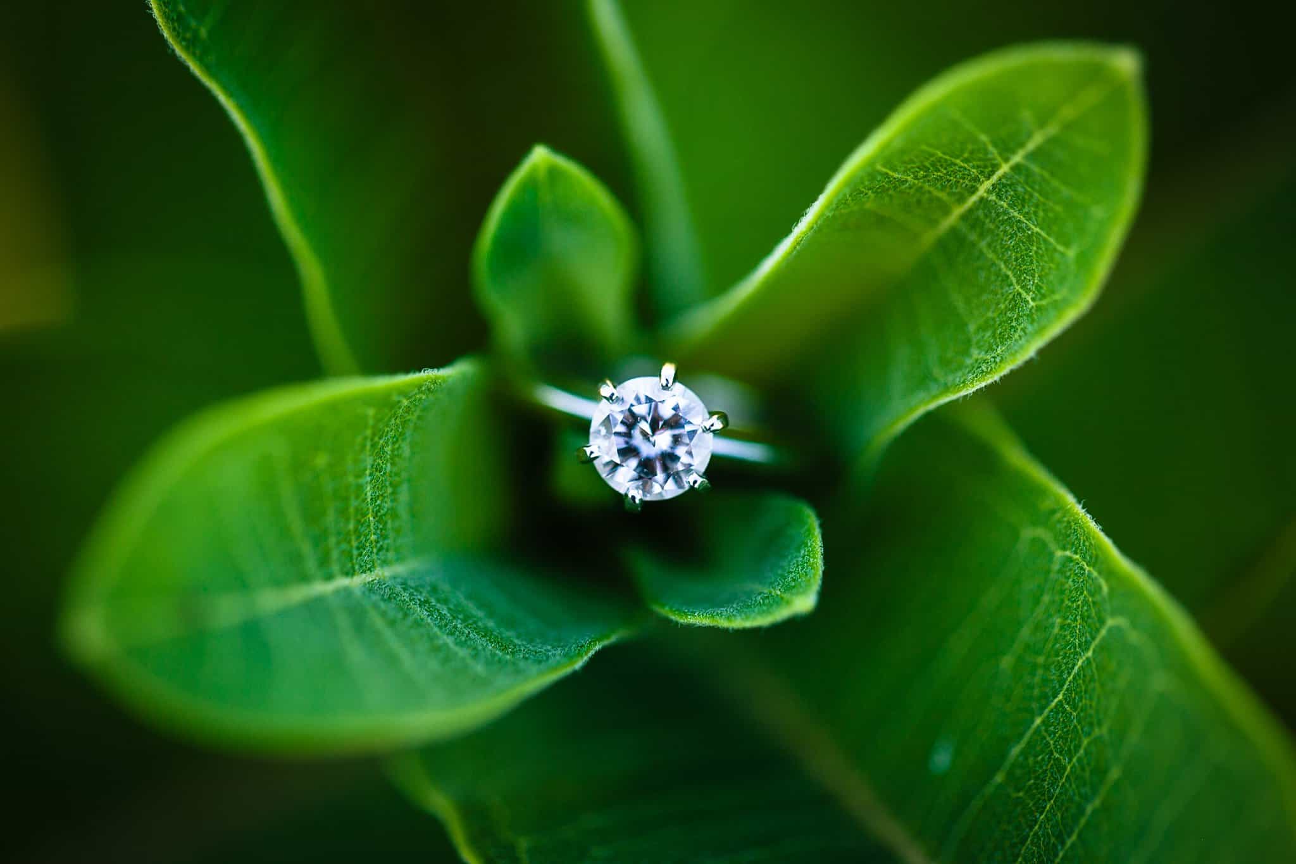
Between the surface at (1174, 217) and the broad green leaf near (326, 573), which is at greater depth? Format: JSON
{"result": "surface at (1174, 217)"}
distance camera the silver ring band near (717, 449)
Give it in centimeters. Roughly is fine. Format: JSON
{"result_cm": 9}
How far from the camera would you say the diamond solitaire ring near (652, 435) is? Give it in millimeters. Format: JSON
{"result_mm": 89}
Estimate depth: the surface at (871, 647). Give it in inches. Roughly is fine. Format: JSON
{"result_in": 4}
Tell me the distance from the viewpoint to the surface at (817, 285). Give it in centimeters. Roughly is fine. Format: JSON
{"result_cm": 9}
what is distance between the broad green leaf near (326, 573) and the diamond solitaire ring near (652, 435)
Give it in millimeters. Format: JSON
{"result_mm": 21}
